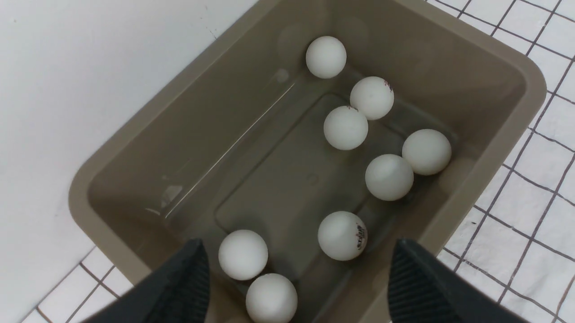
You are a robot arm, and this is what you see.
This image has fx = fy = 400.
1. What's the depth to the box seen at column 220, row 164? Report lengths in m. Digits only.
0.397
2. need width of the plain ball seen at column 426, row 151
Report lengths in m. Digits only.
0.040
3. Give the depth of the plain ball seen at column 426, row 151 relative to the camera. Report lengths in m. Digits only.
0.356
